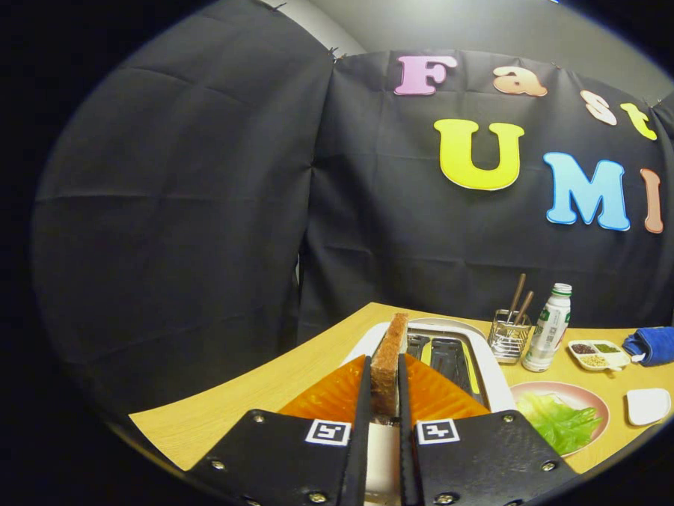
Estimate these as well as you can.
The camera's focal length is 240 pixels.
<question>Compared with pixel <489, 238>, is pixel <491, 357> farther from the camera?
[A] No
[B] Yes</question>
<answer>[A] No</answer>
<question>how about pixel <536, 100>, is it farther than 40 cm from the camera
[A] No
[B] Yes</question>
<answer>[B] Yes</answer>
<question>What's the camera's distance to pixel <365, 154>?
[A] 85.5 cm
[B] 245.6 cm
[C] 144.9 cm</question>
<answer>[A] 85.5 cm</answer>
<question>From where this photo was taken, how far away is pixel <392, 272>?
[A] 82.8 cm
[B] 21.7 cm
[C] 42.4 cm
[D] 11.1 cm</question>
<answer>[A] 82.8 cm</answer>
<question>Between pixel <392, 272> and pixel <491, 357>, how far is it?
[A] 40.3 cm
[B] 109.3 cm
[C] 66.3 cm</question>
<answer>[C] 66.3 cm</answer>
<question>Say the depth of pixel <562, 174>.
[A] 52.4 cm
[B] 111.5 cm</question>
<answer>[A] 52.4 cm</answer>
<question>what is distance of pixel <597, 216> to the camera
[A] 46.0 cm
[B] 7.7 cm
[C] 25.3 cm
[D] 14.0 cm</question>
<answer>[A] 46.0 cm</answer>
